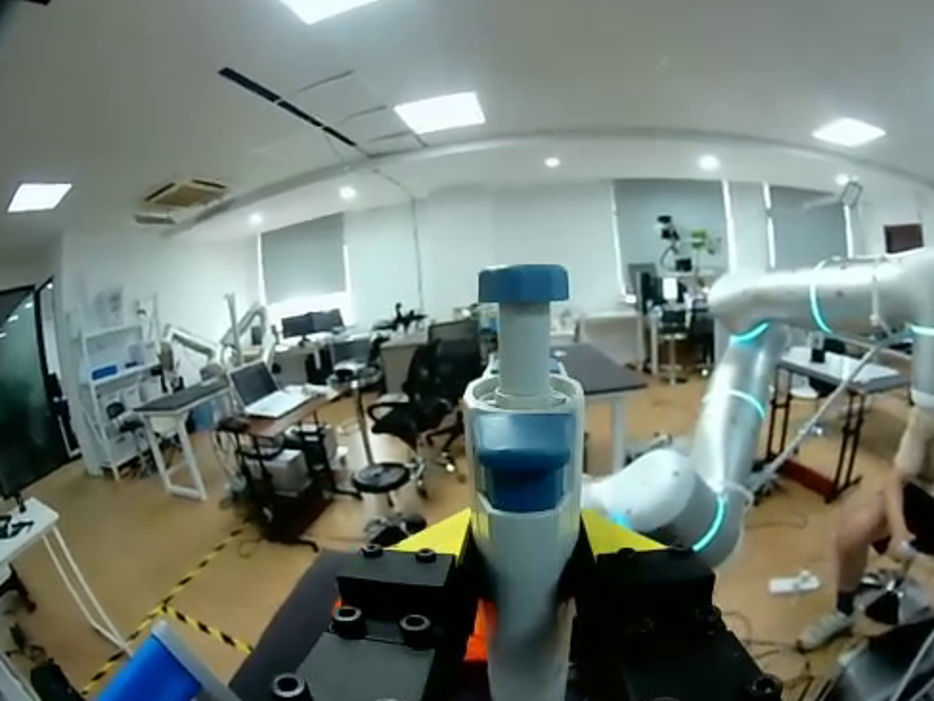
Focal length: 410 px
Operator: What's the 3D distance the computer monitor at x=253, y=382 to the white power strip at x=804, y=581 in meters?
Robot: Estimated: 2.943 metres.
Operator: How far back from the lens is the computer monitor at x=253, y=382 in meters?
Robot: Close to 1.971 metres.
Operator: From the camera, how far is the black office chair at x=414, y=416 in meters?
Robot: Close to 2.248 metres.
